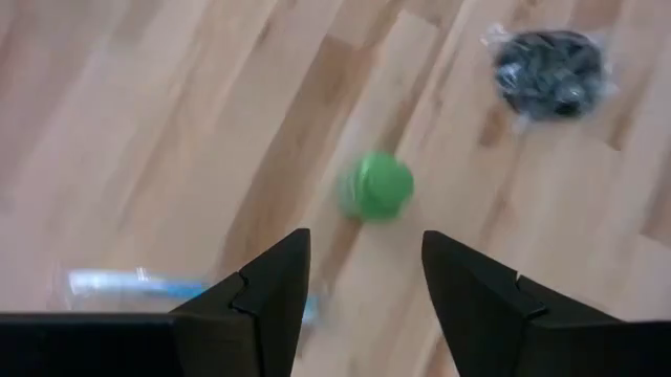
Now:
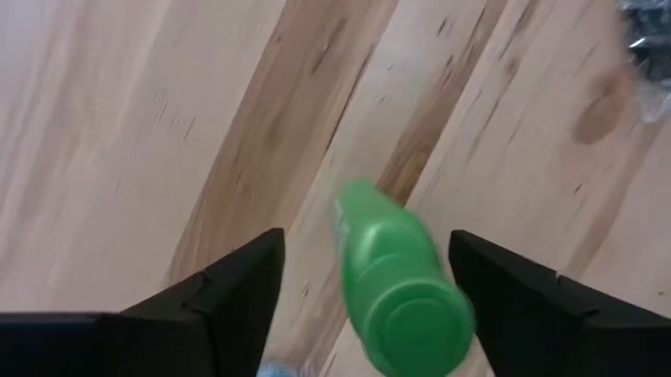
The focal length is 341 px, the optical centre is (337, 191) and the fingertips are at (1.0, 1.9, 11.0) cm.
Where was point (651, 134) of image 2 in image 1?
[522, 142]
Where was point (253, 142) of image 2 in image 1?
[288, 145]
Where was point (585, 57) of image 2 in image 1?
[479, 99]
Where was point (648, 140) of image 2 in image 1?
[521, 146]
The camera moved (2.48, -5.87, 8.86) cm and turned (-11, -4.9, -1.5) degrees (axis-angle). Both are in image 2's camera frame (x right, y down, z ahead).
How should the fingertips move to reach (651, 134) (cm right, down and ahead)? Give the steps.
Match in image 1: (522, 142)
Lens distortion: small
Corrected for the turn = (522, 142) rotated by (11, 4.9, 1.5) degrees = (574, 74)
Disparity in x = 574 - 651 = -77 px
Pixels from centre = 574 - 337 = 237 px
Depth = (focal length * move right - pixels from centre * move ahead) / disparity = (341 * 2.48 - 237 * 8.86) / (-77) = (845.68 - 2099.82) / (-77) = -1254.14 / (-77) = 16.3 cm
Right of the camera ~ 15.2 cm
Down from the camera ~ -2.7 cm
Offset = (right, down, depth) - fingertips = (15.2, -2.7, 16.3) - (1.0, 1.9, 11.0) = (14.2, -4.6, 5.3) cm
Would closing now pinch that exact spot? no
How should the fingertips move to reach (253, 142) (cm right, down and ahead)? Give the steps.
Match in image 1: (288, 145)
Lens distortion: small
Corrected for the turn = (288, 145) rotated by (11, 4.9, 1.5) degrees = (318, 75)
Disparity in y = 75 - 142 = -67 px
Pixels from centre = 75 - 191 = -116 px
Depth = (focal length * move down - pixels from centre * move ahead) / disparity = (341 * (-5.87) - (-116) * 8.86) / (-67) = (-2001.67 - (-1027.76)) / (-67) = -973.91 / (-67) = 14.5 cm
Right of the camera = (x - centre x) * depth / focal length = (253 - 337) * 14.5 / 341 = -3.6 cm
Down from the camera = (y - centre y) * depth / focal length = (142 - 191) * 14.5 / 341 = -2.1 cm
Offset = (right, down, depth) - fingertips = (-3.6, -2.1, 14.5) - (1.0, 1.9, 11.0) = (-4.6, -4.0, 3.5) cm
Would closing now pinch that exact spot? no
